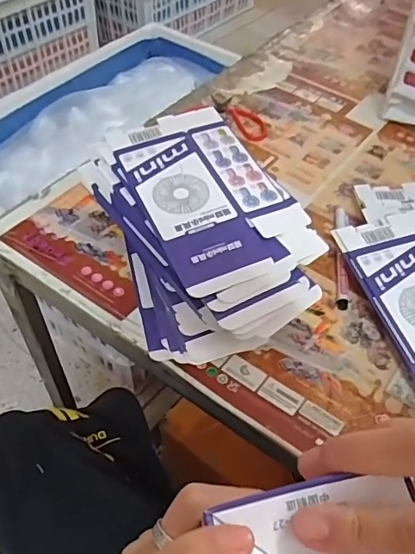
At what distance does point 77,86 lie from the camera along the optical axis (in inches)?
53.71

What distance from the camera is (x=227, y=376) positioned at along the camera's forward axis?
1.419 feet

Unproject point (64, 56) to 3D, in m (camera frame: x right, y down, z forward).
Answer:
(-0.522, -0.798, 1.896)

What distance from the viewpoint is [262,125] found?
2.258 feet

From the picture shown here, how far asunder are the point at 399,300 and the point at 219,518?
1.110 ft

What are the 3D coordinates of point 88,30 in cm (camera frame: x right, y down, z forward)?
(-43.6, -89.6, 191.1)

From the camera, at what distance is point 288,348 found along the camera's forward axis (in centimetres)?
45.6

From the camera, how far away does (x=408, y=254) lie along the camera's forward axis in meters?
0.494

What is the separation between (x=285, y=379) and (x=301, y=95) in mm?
472

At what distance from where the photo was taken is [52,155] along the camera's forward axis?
1196 mm

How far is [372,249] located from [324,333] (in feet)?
0.332

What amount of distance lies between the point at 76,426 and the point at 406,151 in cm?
53.3

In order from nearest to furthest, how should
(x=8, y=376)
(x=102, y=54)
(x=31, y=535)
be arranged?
1. (x=31, y=535)
2. (x=8, y=376)
3. (x=102, y=54)

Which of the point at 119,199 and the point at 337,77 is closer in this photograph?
the point at 119,199

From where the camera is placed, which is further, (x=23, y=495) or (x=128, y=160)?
(x=128, y=160)

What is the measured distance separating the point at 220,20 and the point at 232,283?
2.437 metres

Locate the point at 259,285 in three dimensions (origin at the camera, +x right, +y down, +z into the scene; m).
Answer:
(0.042, 0.007, 0.407)

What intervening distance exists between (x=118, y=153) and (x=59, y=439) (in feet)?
0.935

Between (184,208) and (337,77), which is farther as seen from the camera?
(337,77)

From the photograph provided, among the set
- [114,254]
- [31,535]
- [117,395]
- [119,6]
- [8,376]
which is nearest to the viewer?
[31,535]

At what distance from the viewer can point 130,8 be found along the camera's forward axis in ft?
6.986

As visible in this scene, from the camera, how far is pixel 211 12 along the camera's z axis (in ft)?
8.011

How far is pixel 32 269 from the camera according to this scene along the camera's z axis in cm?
50.1
